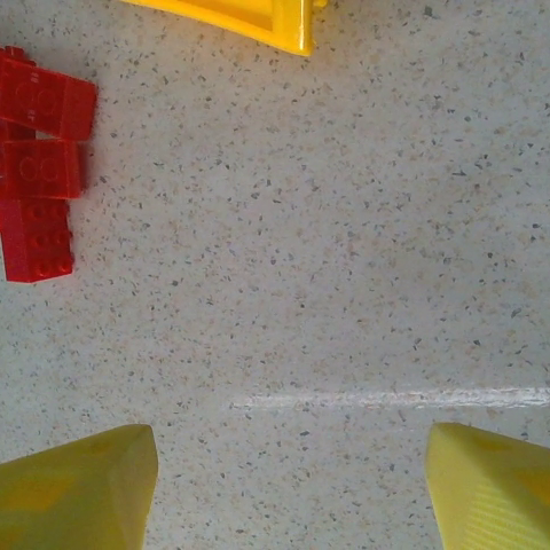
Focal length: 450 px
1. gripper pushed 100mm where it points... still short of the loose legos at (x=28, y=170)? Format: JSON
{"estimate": true}
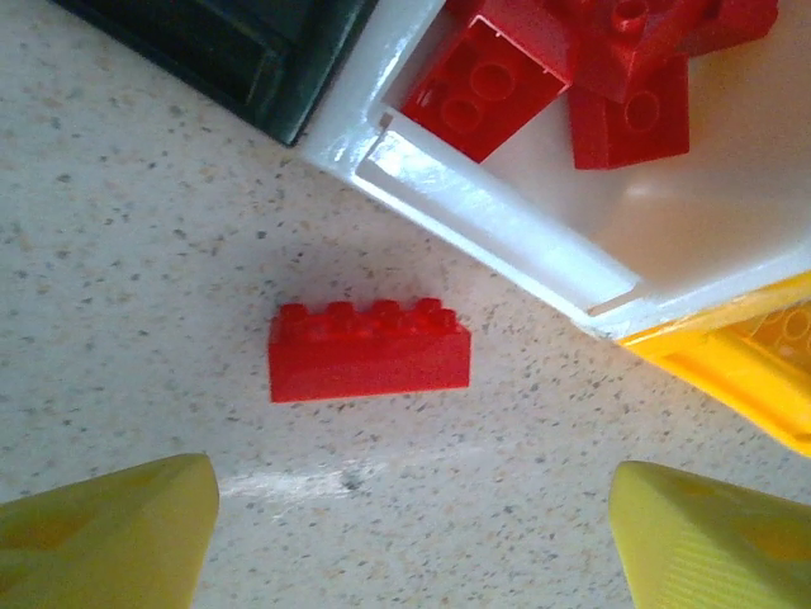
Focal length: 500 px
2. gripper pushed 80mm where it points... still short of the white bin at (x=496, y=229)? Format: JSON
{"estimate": false}
